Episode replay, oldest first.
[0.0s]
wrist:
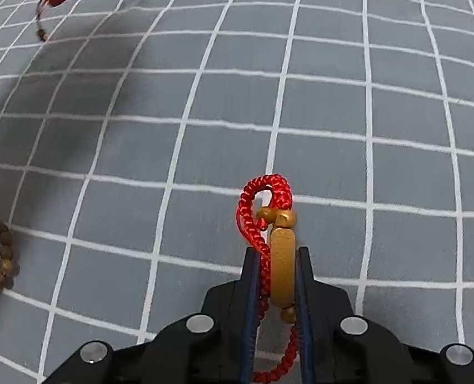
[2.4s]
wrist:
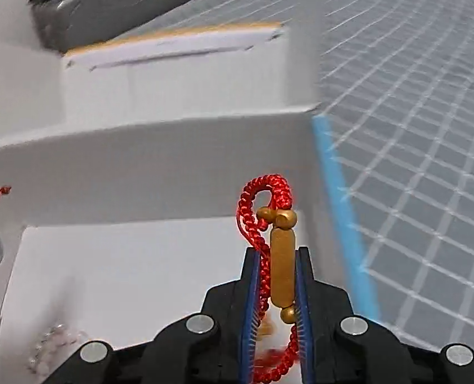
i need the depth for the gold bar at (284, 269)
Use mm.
106mm.
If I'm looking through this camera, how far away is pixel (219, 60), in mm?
447mm.
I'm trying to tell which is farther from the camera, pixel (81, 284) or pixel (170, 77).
Pixel (170, 77).
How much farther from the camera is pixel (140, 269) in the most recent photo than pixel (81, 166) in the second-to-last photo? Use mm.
127mm.
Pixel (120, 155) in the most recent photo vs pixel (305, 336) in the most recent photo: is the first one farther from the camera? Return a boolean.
True
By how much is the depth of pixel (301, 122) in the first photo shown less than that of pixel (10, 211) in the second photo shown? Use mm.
150mm.
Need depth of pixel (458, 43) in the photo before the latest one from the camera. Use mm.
191mm.
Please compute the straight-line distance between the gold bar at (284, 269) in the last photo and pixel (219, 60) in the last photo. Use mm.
401mm.
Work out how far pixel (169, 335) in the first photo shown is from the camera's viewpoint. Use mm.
71mm.
